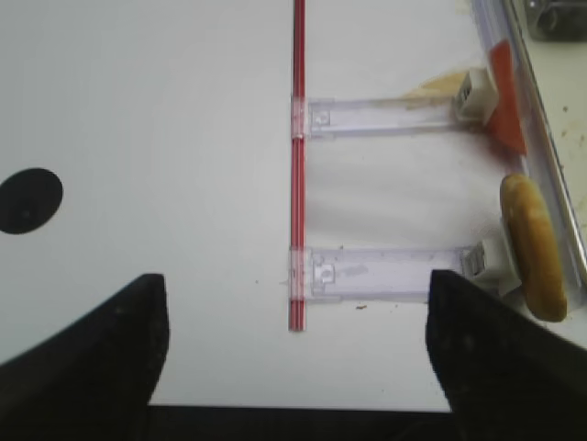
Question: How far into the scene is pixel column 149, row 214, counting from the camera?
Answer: That's 35.6 cm.

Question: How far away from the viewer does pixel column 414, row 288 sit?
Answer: It's about 31.2 cm away.

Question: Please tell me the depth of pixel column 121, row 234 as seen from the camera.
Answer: I'd estimate 35.0 cm.

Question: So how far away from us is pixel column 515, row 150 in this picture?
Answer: It's roughly 32.8 cm from the lens.

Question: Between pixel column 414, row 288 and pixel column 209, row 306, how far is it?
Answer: About 14.4 cm, straight-line.

